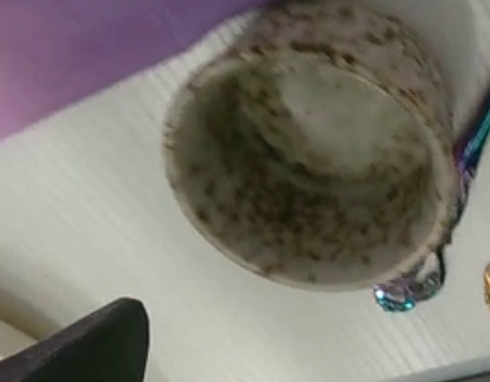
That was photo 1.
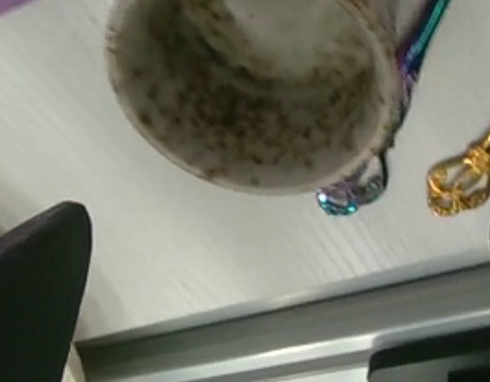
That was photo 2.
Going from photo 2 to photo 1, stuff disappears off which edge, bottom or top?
bottom
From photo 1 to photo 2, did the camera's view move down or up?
down
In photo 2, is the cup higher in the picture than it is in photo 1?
yes
